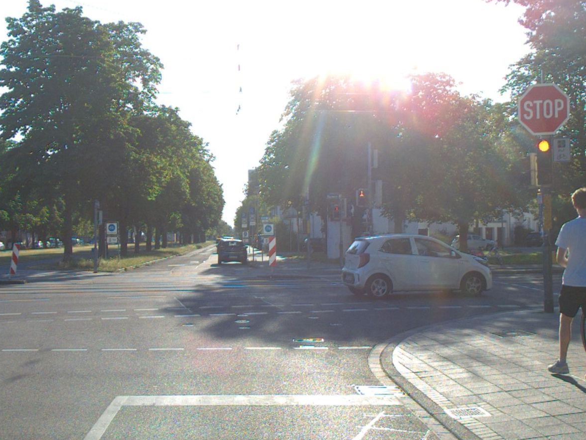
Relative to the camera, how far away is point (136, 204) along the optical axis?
64000 mm

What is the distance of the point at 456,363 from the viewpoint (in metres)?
9.70

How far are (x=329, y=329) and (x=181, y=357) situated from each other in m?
3.75

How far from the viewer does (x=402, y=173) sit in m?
40.4

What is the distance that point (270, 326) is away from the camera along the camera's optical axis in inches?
550

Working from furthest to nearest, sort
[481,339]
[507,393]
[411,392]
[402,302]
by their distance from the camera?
[402,302], [481,339], [411,392], [507,393]

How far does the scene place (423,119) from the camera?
123ft

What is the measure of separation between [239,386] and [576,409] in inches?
132

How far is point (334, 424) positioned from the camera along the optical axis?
22.1 feet

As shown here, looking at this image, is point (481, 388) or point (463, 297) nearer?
point (481, 388)

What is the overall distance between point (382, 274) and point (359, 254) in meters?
0.70

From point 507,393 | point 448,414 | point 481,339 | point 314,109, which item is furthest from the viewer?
point 314,109

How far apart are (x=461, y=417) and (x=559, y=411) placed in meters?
0.83

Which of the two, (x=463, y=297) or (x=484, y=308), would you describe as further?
(x=463, y=297)

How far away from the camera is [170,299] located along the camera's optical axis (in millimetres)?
19104

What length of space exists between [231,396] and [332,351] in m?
3.42

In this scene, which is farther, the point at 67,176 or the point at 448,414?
the point at 67,176

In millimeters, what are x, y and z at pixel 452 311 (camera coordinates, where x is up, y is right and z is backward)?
(-1761, 3221, -16354)

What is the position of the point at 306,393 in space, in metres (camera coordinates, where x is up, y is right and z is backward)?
(-1.69, 0.14, -8.16)

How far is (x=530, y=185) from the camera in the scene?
39.4 metres

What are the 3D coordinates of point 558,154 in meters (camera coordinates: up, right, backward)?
(2.93, 12.60, -38.68)

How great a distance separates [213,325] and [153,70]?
40573 millimetres

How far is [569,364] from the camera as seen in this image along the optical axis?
8.56m
